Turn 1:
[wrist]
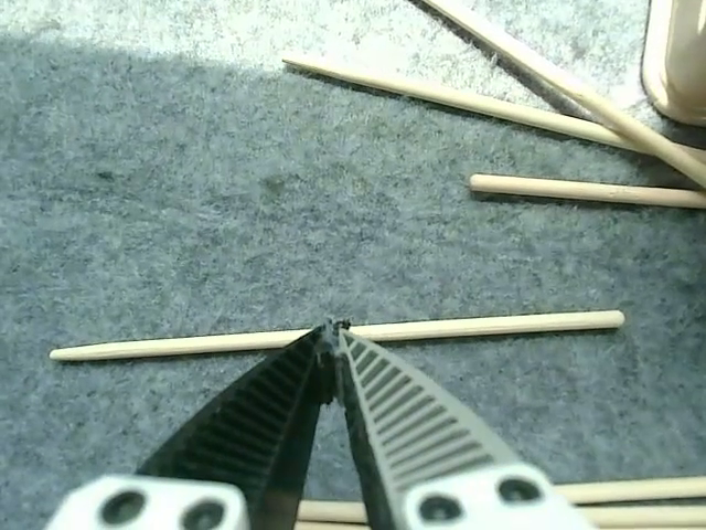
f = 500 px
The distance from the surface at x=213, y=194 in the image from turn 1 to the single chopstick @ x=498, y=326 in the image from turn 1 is 4 inches.
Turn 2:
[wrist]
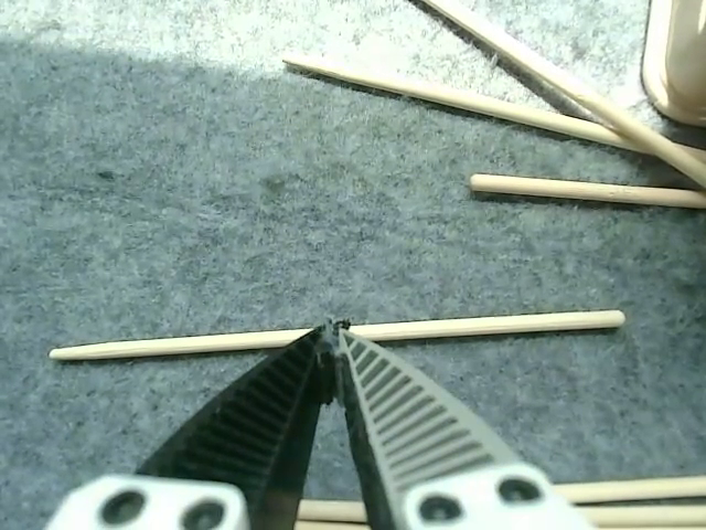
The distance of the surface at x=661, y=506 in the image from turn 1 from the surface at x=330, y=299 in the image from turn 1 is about 5 inches.
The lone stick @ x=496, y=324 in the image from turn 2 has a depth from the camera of 6 inches.
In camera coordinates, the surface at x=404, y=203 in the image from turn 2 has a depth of 7 inches.
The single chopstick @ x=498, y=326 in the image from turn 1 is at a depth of 6 inches.
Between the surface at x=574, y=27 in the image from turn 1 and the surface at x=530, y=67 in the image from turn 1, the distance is 1 inch.
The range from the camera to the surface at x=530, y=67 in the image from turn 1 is 7 inches.
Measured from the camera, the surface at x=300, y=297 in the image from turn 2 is 7 inches away.
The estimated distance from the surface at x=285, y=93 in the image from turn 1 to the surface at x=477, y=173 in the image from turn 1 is 3 inches.
